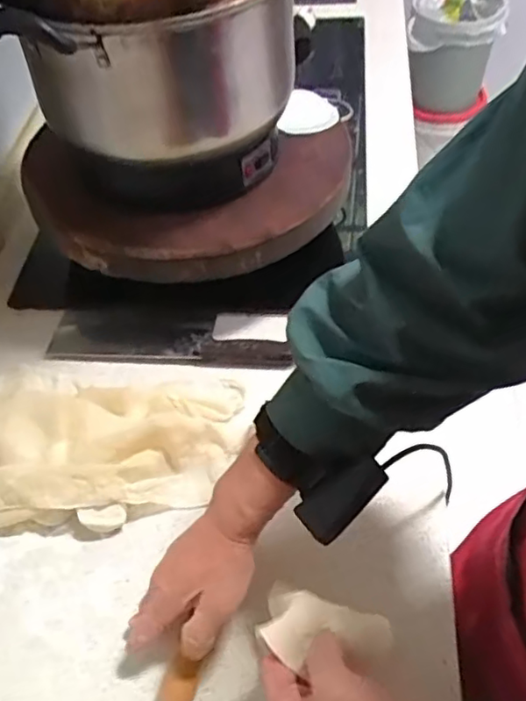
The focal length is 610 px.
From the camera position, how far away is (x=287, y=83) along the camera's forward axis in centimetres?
63.6

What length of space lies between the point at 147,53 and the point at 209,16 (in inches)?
2.26

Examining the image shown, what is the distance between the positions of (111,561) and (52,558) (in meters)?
0.055

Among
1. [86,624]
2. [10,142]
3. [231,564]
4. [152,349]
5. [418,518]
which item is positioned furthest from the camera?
[10,142]

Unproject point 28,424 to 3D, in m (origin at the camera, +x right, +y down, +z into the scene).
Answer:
(-0.233, 0.077, 0.599)

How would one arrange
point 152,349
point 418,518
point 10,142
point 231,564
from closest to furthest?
1. point 231,564
2. point 418,518
3. point 152,349
4. point 10,142

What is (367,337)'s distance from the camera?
38.9 cm

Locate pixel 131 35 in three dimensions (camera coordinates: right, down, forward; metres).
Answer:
(-0.102, -0.236, 0.514)

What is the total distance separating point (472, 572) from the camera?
0.582m

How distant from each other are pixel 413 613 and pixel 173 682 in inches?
8.09

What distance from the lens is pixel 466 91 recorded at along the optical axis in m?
1.605

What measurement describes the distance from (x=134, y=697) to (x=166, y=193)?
495 mm

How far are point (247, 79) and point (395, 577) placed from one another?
0.456 metres

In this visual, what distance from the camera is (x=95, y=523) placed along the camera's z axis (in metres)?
0.543

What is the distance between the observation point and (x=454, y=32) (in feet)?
4.998

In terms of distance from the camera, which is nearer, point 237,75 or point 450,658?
point 450,658

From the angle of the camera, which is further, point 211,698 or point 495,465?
point 495,465

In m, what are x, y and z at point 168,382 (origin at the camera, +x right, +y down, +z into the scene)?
(-0.104, 0.040, 0.673)

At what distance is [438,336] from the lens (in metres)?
0.366

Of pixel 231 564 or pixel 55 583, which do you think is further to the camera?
pixel 55 583

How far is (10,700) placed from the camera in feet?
1.486

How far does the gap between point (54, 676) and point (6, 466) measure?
19.7 centimetres

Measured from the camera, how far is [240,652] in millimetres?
473
